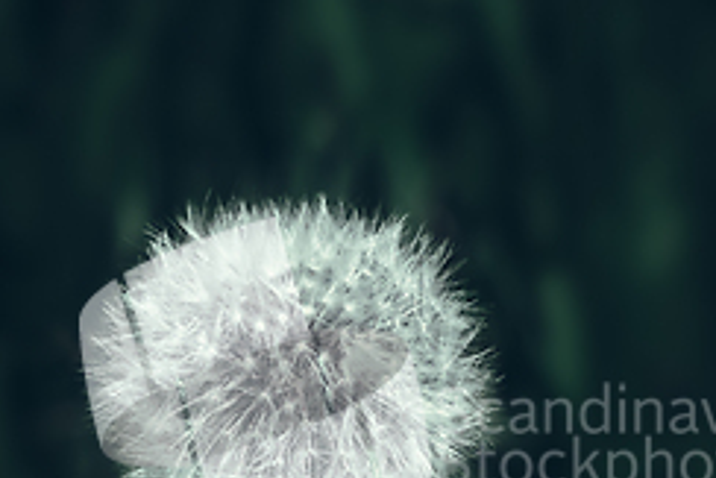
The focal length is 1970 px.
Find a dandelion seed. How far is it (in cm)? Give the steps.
Location: (274, 403)
Edges: (86, 356), (491, 397)
Apparent size = sqrt((491 - 86)^2 + (397 - 356)^2) = 407 px
True size ≈ 4.5 cm
Distance from the camera = focal length * true size / apparent size = 1970 * 4.5 / 407 = 21.8 cm
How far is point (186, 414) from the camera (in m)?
0.217
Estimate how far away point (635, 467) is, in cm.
23.6
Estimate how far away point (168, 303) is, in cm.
21.9
